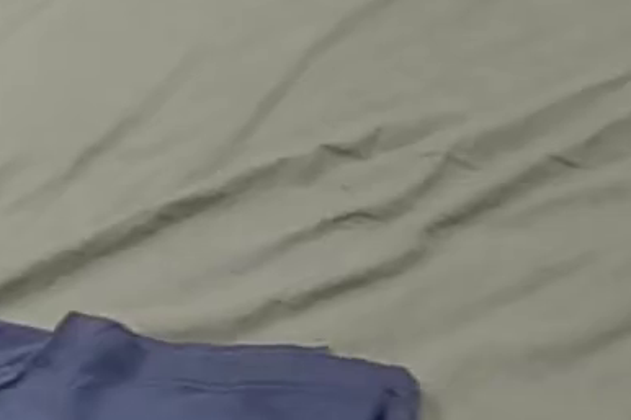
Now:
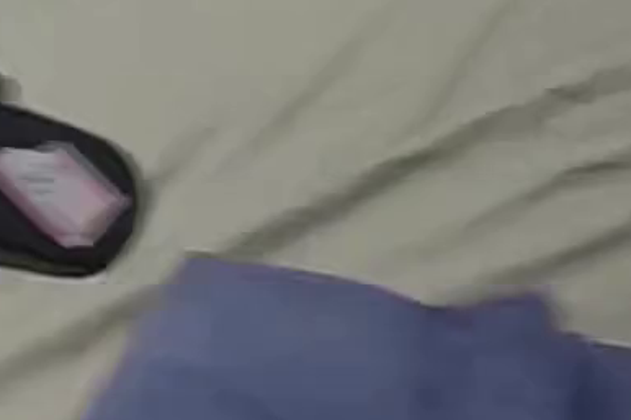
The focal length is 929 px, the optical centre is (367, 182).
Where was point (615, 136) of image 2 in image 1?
[378, 187]
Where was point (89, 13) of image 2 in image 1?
out of view
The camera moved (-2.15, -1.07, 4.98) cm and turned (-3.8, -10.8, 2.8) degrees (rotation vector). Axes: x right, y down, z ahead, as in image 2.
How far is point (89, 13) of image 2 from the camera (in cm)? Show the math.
In image 1: out of view, so can't triangulate
Depth ~ 88.6 cm
